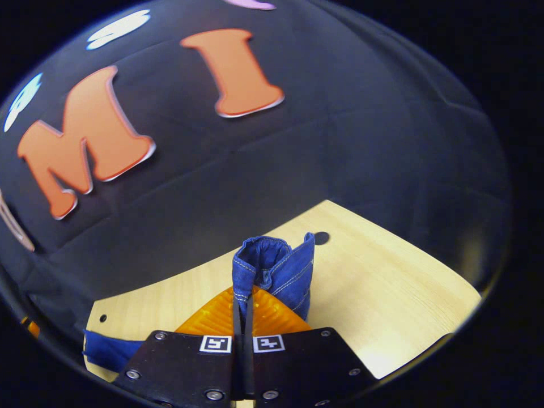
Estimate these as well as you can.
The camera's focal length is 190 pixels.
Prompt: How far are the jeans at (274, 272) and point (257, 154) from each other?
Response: Just about 35.6 centimetres.

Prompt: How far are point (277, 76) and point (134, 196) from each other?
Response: Just about 49.4 centimetres.

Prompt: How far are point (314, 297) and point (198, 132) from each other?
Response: Just about 44.9 centimetres.

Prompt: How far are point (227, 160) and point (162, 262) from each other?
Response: Just about 39.1 centimetres.

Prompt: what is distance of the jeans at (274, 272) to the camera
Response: Close to 13.6 centimetres.

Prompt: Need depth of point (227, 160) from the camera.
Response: I'd estimate 40.3 centimetres.

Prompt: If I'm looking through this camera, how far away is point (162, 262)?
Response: That's 44.7 centimetres.

